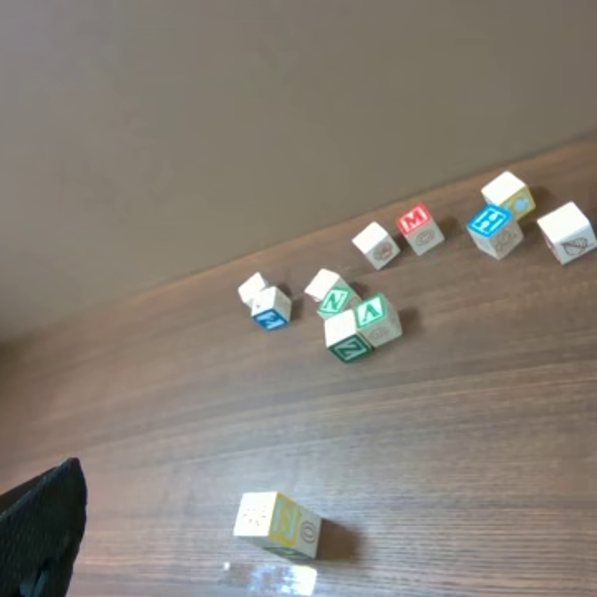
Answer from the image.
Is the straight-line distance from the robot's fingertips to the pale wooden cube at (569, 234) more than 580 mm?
nope
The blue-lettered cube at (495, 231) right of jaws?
yep
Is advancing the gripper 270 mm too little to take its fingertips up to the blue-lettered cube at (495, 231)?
yep
